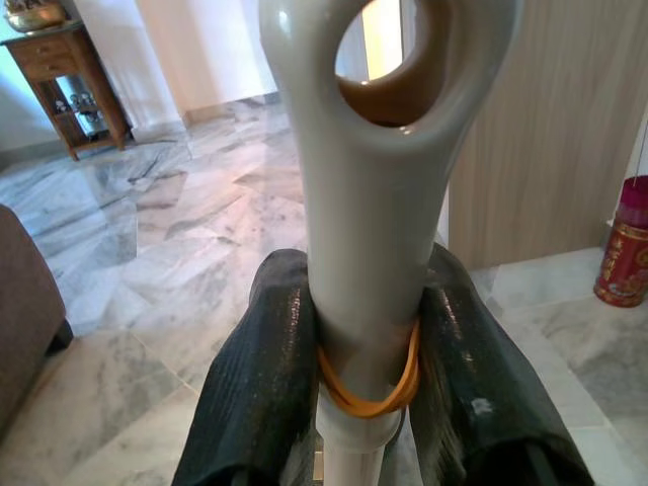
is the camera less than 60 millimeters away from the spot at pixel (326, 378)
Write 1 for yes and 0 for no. 0
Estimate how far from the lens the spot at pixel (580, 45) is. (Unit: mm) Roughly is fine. I'd say 852 millimeters.
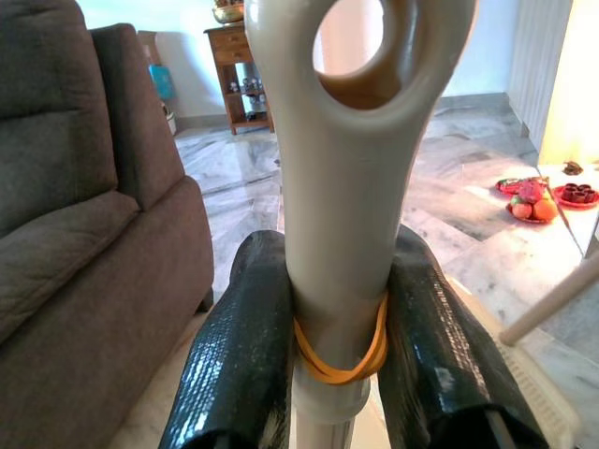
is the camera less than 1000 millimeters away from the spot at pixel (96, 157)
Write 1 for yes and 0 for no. 1
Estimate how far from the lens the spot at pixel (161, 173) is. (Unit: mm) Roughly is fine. I'd say 937 millimeters.
